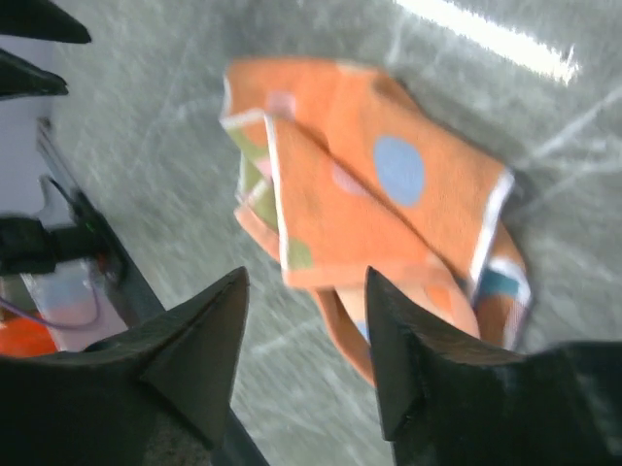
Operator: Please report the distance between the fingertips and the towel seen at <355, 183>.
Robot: The separation between the fingertips and the towel seen at <355, 183> measures 11 centimetres.
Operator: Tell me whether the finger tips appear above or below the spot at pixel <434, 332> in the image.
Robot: In the image, the finger tips are above the spot at pixel <434, 332>.
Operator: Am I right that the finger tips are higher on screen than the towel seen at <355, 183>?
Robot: No.
